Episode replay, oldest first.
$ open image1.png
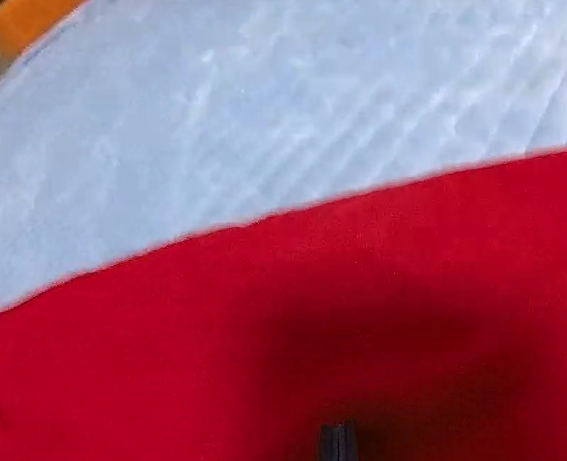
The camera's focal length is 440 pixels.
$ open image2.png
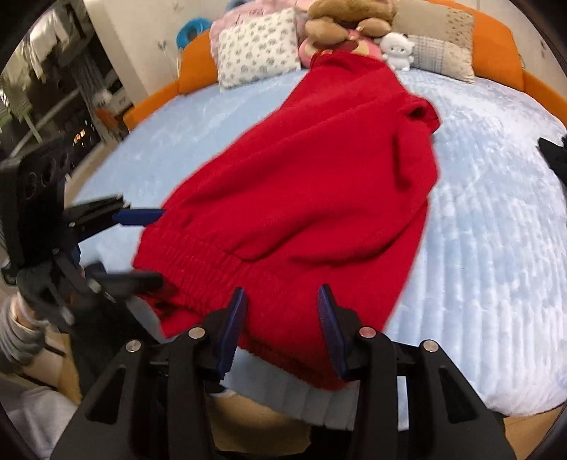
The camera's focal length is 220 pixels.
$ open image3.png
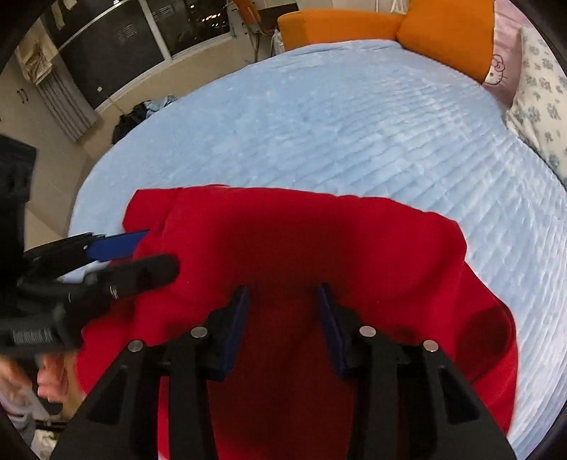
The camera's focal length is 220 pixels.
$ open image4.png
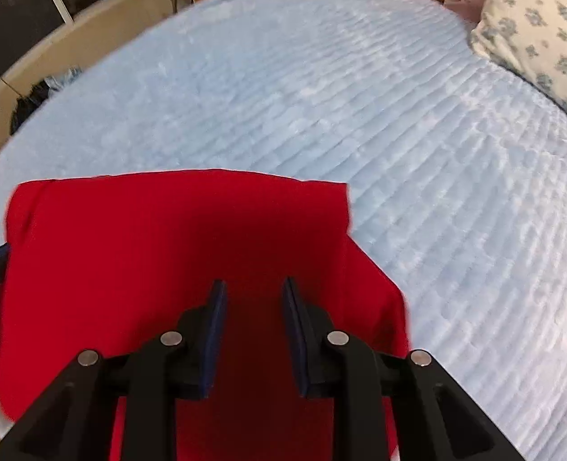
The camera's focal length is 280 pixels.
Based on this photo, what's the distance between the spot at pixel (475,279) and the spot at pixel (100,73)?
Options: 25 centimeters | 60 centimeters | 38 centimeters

60 centimeters

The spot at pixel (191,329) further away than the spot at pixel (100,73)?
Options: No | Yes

No

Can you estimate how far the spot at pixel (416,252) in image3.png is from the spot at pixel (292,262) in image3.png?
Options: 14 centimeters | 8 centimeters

8 centimeters

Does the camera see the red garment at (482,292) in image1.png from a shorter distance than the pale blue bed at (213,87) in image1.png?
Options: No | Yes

Yes

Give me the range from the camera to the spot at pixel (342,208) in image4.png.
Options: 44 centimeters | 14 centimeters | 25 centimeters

14 centimeters

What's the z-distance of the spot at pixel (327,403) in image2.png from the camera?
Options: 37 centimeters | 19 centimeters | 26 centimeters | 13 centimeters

13 centimeters

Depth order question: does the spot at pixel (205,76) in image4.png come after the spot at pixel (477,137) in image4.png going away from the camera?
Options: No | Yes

Yes

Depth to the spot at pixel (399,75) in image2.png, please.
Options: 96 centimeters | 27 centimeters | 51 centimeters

51 centimeters

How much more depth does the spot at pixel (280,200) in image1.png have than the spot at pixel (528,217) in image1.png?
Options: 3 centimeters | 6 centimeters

6 centimeters

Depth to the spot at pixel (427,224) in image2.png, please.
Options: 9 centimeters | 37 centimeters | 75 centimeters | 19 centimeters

19 centimeters

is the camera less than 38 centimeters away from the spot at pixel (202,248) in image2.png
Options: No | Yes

Yes

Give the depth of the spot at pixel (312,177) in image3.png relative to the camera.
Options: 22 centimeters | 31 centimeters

22 centimeters

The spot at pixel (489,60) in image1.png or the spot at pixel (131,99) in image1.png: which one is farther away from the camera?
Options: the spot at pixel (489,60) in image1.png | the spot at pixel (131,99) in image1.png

the spot at pixel (131,99) in image1.png

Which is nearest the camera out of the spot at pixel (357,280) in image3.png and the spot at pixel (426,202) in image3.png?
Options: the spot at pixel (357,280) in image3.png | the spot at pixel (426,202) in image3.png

the spot at pixel (357,280) in image3.png

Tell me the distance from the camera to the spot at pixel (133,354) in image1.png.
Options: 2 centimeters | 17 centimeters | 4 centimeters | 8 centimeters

17 centimeters

